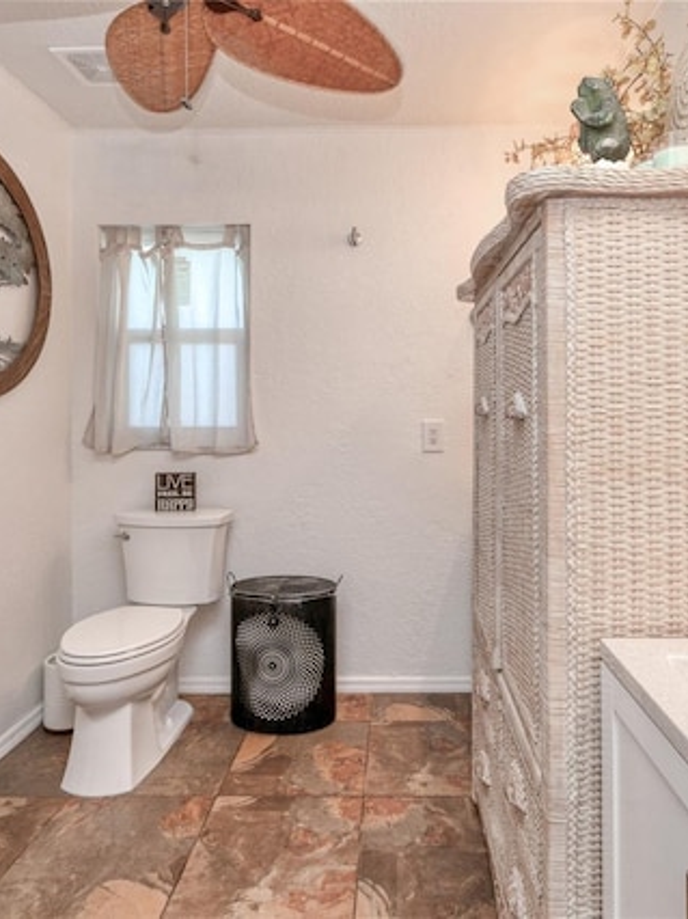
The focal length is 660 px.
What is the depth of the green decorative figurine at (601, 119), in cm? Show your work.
Edge pixels: (592, 75), (610, 163)
True size: about 16.8 cm
Size in the image = sqrt((610 - 592)^2 + (163 - 75)^2) = 90 px
Distance = focal length * true size / size in the image = 660 * 16.8 / 90 = 123.2 cm
